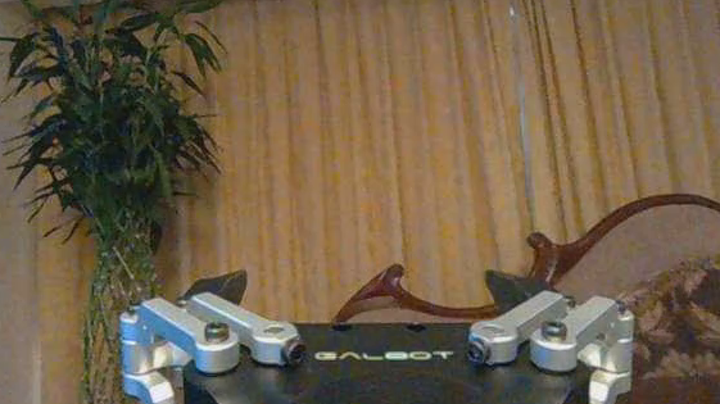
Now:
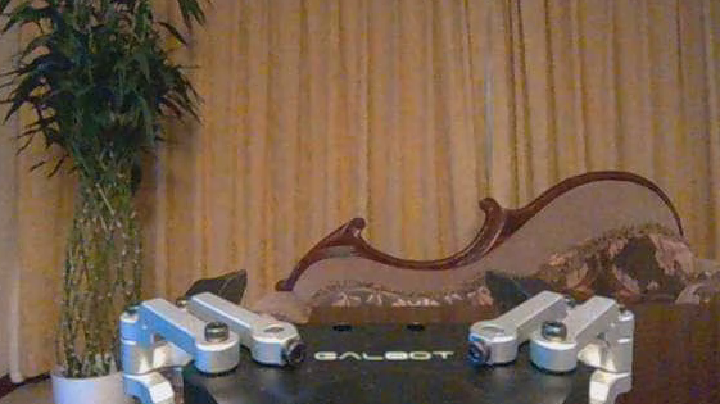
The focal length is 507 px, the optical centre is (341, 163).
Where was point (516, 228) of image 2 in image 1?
[571, 266]
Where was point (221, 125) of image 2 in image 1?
[242, 173]
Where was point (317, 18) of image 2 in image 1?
[335, 55]
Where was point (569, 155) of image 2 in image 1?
[617, 182]
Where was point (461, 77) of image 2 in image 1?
[492, 105]
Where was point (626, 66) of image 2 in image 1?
[670, 79]
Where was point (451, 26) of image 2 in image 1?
[476, 52]
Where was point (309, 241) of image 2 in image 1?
[343, 292]
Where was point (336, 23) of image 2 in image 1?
[356, 59]
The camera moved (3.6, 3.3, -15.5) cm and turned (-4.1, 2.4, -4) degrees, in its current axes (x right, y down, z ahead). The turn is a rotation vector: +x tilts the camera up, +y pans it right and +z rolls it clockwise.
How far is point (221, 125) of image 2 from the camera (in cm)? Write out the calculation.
In image 1: (242, 173)
Lens distortion: small
Corrected for the turn = (242, 173) rotated by (4.1, -2.4, 4) degrees = (220, 129)
Disparity in y = 129 - 125 = 4 px, too small to triangulate
Depth ≈ 264.8 cm
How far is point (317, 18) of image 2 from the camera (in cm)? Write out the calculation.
In image 1: (335, 55)
Lens distortion: small
Corrected for the turn = (335, 55) rotated by (4.1, -2.4, 4) degrees = (322, 15)
Disparity in x = 322 - 317 = 5 px, too small to triangulate
Depth ≈ 266.3 cm
